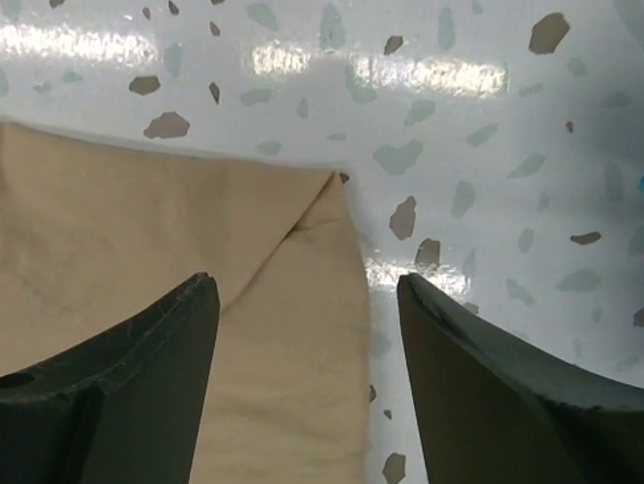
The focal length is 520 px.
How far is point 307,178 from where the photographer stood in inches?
9.44

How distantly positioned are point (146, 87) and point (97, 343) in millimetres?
166

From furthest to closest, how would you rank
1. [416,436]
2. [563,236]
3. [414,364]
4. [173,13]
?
[416,436] → [563,236] → [173,13] → [414,364]

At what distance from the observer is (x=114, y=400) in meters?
0.074

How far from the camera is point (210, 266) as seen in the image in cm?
25.1

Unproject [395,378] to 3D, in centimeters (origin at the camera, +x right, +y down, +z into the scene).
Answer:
(3.7, 6.9, 27.0)

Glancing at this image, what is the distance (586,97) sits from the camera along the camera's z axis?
0.758 ft

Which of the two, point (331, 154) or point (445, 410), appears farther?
point (331, 154)

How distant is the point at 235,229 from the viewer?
0.809 ft

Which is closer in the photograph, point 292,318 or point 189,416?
point 189,416

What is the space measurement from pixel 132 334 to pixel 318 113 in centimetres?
15.8

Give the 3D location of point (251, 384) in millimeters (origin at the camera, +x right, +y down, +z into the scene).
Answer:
(-36, 73, 270)

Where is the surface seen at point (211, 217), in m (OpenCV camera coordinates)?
(-0.052, -0.012, 0.245)

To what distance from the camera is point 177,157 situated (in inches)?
9.33

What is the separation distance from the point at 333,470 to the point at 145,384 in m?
0.216

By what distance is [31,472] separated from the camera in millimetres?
56

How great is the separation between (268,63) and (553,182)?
0.141 meters

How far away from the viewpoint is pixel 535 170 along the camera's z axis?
240mm

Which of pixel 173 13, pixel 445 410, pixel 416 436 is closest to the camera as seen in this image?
pixel 445 410

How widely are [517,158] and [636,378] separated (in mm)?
133

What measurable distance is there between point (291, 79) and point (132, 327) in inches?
6.17

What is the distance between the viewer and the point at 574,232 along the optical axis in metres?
0.249
